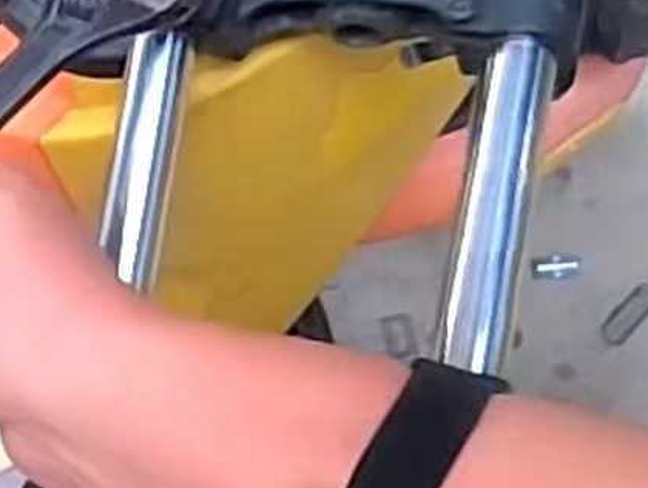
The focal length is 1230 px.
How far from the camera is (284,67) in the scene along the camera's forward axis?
550 millimetres

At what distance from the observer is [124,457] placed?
1.100ft

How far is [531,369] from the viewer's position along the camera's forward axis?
108.3 centimetres

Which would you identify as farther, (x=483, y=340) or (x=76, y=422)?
(x=483, y=340)

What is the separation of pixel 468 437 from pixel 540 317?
0.82 meters

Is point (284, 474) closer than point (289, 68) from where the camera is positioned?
Yes

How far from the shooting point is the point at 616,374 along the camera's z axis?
43.30 inches

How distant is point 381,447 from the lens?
0.31 m

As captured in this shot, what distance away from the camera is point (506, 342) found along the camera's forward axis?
0.42 metres

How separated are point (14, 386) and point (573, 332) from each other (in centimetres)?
83.3

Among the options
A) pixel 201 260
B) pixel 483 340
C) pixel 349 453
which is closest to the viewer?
pixel 349 453

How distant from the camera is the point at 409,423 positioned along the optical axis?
314 mm

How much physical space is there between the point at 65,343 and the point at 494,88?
182 mm

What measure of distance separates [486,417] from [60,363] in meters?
0.12

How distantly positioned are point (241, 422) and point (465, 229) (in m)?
0.14

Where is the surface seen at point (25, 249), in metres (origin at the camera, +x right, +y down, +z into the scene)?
(-0.085, 0.002, 0.347)

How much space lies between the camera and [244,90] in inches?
21.34

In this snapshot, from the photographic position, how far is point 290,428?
0.32m

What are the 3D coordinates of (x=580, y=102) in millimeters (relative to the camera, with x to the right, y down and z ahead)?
(192, -106, 920)

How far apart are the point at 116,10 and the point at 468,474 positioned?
0.689 feet

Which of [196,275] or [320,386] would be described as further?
[196,275]

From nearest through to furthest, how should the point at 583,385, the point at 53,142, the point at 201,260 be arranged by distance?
the point at 53,142 → the point at 201,260 → the point at 583,385

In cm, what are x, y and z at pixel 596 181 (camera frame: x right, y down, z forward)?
(26.0, -6.0, 118.0)
